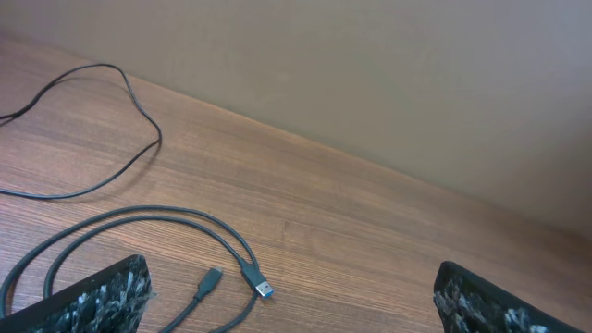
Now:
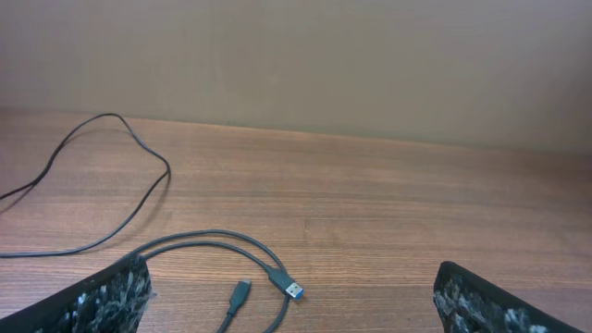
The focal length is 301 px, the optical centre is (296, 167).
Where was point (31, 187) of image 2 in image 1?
[11, 119]
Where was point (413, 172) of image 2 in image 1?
[394, 201]
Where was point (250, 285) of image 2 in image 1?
[221, 274]
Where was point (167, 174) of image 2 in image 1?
[158, 142]
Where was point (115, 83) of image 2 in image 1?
[124, 36]
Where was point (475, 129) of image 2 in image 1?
[458, 175]
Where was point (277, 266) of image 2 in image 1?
[250, 262]
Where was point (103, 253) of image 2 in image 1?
[76, 207]
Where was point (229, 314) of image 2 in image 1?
[196, 298]
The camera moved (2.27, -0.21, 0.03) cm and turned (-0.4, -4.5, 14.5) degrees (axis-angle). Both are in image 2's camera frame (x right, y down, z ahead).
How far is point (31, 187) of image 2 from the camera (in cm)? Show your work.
Match in image 1: (11, 119)
Lens distortion: small
Without the rotation = (11, 119) rotated by (0.4, 4.5, -14.5) degrees = (50, 185)
Parallax in x = 50 - 31 = 19 px
Pixels from centre = 50 - 296 = -246 px
Depth = (focal length × move right - pixels from centre × move ahead) / parallax = (301 × 2.27 - (-246) × 0.03) / 19 = (683.27 - (-7.38)) / 19 = 690.65 / 19 = 36.4 cm
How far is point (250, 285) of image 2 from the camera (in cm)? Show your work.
Match in image 1: (221, 274)
Lens distortion: small
Without the rotation = (221, 274) rotated by (0.4, 4.5, -14.5) degrees = (274, 282)
Parallax in x = 274 - 250 = 24 px
Pixels from centre = 274 - 296 = -22 px
Depth = (focal length × move right - pixels from centre × move ahead) / parallax = (301 × 2.27 - (-22) × 0.03) / 24 = (683.27 - (-0.66)) / 24 = 683.93 / 24 = 28.5 cm
